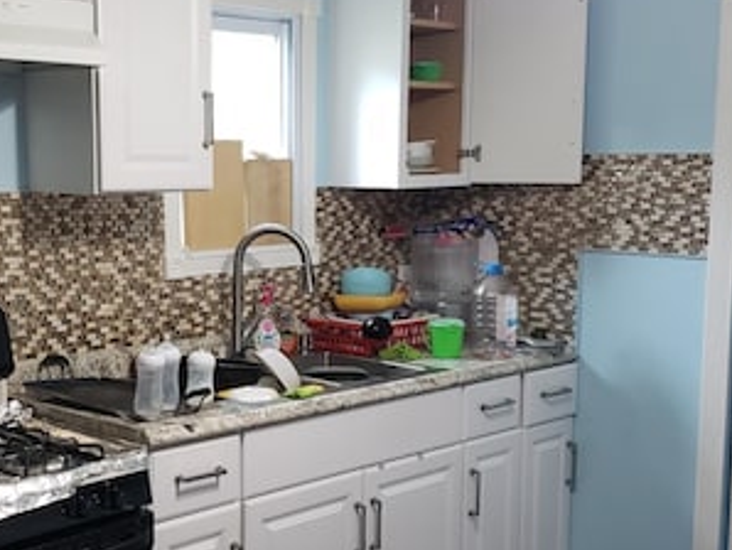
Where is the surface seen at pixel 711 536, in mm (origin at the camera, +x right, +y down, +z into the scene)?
(1050, 802, 3751)

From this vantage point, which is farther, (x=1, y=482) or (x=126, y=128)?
(x=126, y=128)

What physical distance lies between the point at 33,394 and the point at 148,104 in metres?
0.79

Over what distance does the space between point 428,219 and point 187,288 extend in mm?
1137

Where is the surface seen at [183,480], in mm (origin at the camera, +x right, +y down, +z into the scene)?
(-423, 474, 2731)

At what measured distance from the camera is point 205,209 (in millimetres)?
3567

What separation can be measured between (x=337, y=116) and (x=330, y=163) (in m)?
0.15

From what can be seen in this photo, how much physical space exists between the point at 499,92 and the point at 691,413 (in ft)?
3.88

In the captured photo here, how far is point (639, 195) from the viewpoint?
3836mm

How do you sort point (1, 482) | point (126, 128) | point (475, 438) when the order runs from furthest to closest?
1. point (475, 438)
2. point (126, 128)
3. point (1, 482)

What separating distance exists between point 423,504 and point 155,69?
4.72 ft

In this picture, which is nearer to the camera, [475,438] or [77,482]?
[77,482]

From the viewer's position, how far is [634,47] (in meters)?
3.82

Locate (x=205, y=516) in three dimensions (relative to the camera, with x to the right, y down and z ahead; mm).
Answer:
(-380, 572, 2794)

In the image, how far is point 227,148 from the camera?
12.0 feet

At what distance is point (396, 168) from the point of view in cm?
380

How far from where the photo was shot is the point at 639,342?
12.7 feet

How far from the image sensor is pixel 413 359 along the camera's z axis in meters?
3.71

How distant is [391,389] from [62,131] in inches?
43.9

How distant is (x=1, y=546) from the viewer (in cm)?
226

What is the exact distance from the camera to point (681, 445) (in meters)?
3.82

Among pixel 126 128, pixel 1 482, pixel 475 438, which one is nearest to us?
pixel 1 482

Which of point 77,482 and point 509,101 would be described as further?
point 509,101
